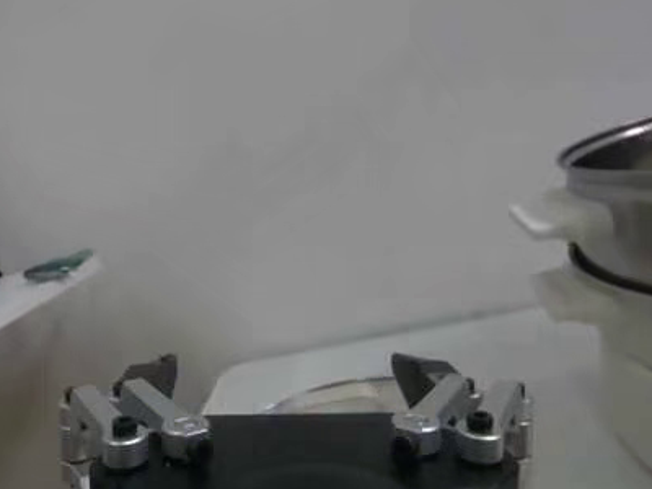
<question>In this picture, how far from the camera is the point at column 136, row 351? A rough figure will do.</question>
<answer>I'd estimate 30 in.</answer>
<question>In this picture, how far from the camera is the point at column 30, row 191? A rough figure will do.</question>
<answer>I'd estimate 29 in.</answer>
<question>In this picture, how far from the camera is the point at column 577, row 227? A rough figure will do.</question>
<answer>I'd estimate 14 in.</answer>
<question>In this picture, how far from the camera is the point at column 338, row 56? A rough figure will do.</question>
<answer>I'd estimate 26 in.</answer>
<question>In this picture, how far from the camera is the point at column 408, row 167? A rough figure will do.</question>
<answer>I'd estimate 27 in.</answer>
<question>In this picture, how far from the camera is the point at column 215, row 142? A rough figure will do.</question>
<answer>I'd estimate 27 in.</answer>
